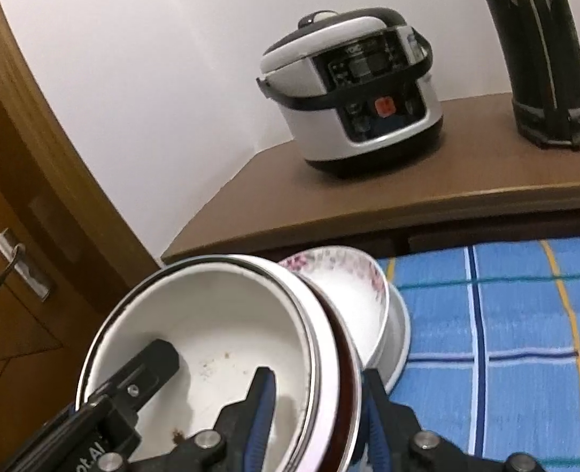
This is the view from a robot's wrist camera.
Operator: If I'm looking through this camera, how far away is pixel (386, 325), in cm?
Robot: 20.9
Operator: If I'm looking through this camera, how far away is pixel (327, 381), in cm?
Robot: 8.1
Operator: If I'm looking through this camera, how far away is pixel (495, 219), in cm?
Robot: 29.2
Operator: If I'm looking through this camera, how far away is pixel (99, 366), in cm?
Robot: 12.3
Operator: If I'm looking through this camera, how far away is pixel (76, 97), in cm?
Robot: 40.4
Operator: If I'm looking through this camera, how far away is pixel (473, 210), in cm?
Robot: 28.9
